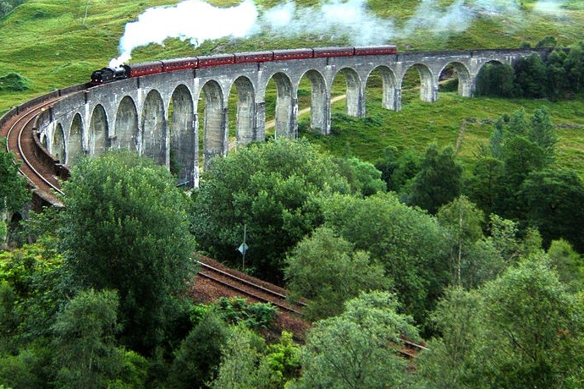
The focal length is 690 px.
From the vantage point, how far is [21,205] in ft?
108

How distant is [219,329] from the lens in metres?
22.9

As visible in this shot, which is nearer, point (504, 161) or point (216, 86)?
point (504, 161)

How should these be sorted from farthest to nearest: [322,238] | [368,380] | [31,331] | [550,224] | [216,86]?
[216,86], [550,224], [322,238], [31,331], [368,380]

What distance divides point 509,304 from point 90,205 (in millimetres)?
14793

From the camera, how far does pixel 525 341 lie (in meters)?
19.8

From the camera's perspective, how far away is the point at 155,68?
208 feet

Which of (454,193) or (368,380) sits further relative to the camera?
(454,193)

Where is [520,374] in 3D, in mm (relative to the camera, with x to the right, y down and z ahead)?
(5998, 4730, 18335)

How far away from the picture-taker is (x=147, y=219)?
25.3 meters

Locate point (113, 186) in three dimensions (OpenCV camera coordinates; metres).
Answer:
(-6.67, -0.30, 25.55)

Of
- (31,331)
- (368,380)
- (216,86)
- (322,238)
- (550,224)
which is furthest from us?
(216,86)

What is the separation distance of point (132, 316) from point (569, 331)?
1453 cm

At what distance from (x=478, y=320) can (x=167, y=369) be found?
10459mm

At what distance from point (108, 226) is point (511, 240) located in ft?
78.4

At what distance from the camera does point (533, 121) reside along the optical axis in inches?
2898

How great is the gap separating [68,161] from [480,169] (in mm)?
34597

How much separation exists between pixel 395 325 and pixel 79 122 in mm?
39862

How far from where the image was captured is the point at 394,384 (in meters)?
18.9

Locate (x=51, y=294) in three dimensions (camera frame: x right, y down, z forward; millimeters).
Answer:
(-8932, 3721, 25322)

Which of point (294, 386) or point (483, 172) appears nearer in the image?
point (294, 386)

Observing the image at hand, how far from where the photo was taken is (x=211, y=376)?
22.0 m

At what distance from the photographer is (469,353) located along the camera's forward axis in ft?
65.4
